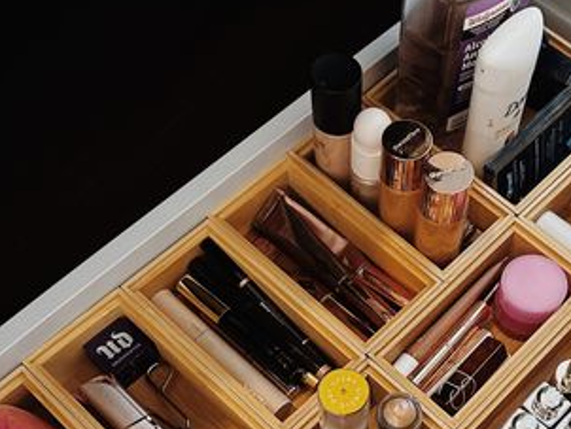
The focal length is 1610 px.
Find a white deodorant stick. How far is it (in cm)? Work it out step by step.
Pixel: (501, 85)
Edge pixels: (477, 174), (530, 6)
Size in the image = sqrt((530 - 477)^2 + (174 - 6)^2) = 176 px
Actual size ≈ 9.9 cm
Depth = focal length * actual size / size in the image = 1610 * 9.9 / 176 = 90.6 cm
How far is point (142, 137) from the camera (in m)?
0.989
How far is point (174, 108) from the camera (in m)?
0.997
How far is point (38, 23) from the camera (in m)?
0.962
